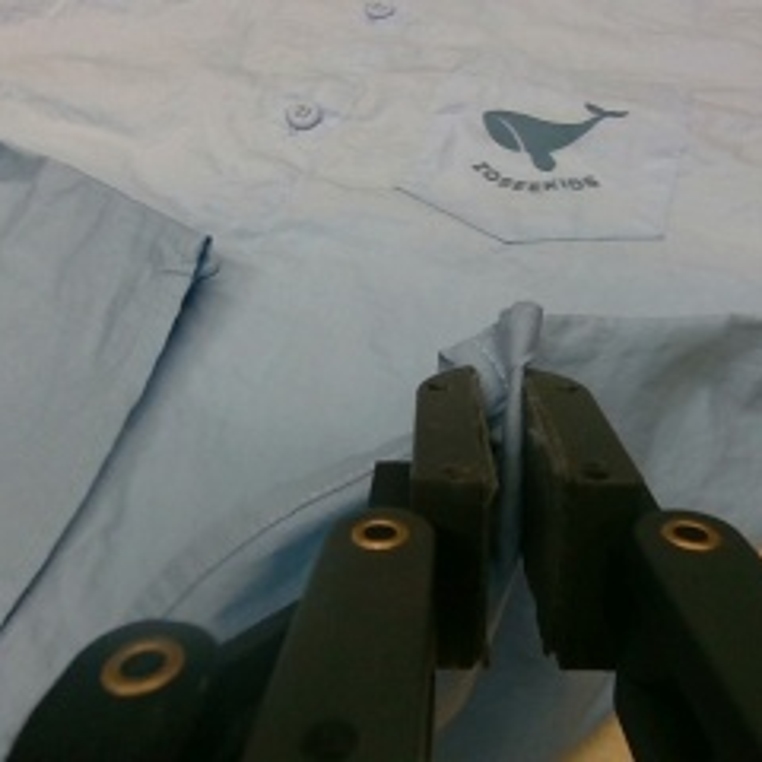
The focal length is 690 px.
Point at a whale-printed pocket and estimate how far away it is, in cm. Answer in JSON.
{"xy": [547, 163], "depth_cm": 22.9}
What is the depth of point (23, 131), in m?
0.248
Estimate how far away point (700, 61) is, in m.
0.262
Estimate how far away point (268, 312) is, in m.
0.197
